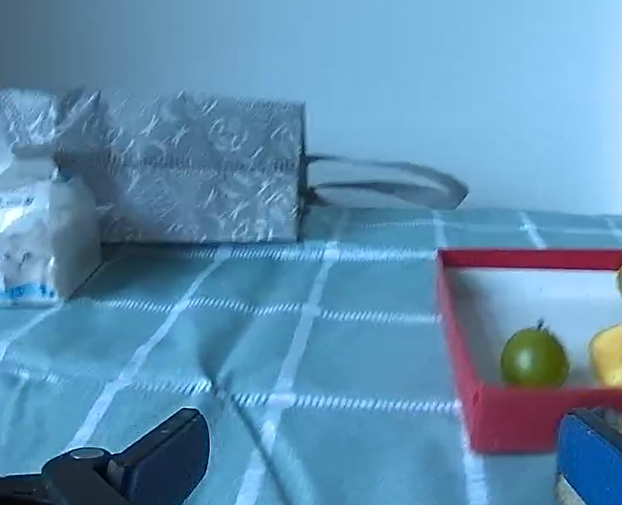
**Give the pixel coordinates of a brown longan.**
The camera can't see the brown longan from here.

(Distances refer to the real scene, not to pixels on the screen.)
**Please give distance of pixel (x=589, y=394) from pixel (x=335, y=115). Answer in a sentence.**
A straight line from pixel (x=589, y=394) to pixel (x=335, y=115) would be 60.7 cm long.

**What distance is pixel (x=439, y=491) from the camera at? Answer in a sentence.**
The range from the camera to pixel (x=439, y=491) is 22.9 cm.

